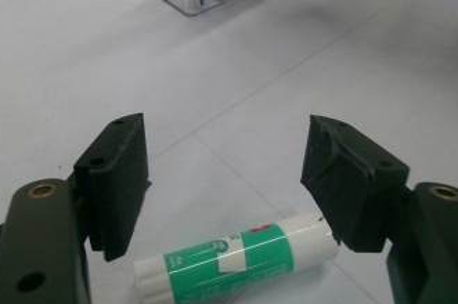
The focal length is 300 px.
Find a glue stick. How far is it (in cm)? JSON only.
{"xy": [206, 271], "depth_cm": 13.1}
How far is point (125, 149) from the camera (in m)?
0.09
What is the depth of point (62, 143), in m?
0.19
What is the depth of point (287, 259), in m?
0.14
